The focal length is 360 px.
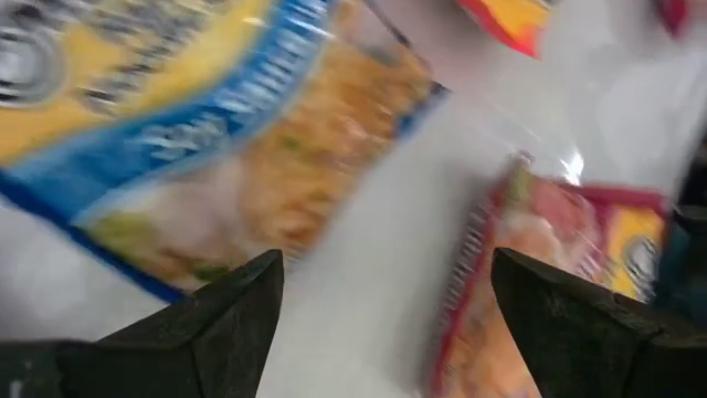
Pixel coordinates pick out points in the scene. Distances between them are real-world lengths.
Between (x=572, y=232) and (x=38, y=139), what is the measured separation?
0.19 m

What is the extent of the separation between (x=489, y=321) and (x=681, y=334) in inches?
3.94

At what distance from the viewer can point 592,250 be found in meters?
0.16

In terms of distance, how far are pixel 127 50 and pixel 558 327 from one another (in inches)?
4.92

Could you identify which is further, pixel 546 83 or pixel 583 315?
pixel 546 83

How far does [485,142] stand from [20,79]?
0.591 feet

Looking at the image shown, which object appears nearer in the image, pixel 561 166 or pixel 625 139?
pixel 561 166

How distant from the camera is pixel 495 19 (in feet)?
0.49

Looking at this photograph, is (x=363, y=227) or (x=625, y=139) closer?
(x=363, y=227)

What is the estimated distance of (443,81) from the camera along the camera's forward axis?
175 mm

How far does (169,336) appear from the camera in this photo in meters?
0.06

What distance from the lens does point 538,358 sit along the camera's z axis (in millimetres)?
83

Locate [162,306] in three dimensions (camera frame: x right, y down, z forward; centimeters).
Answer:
(-7.3, 3.9, 13.4)

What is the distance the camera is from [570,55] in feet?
0.68

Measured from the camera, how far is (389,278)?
0.558 feet

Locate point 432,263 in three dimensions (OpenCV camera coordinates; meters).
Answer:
(0.038, 0.031, 0.179)

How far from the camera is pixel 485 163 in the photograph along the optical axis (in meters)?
0.19

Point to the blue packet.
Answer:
(210,132)
